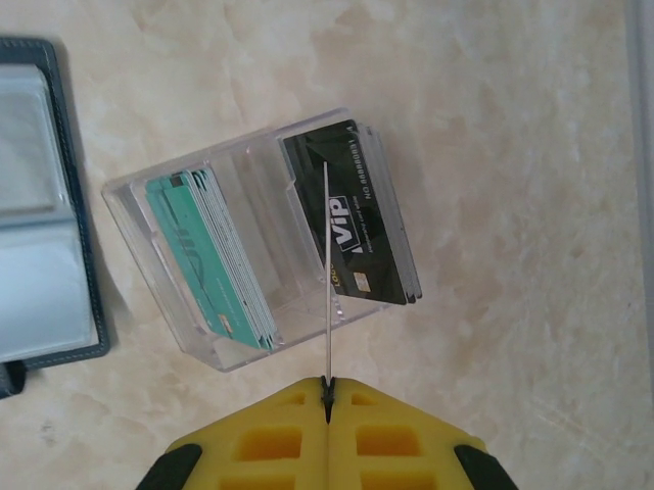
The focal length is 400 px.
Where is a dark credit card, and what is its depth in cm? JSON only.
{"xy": [364, 270], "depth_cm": 20.2}
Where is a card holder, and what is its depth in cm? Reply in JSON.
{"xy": [53, 209], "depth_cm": 19.0}
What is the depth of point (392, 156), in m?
0.27
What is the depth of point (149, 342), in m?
0.23
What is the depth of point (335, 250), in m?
0.21
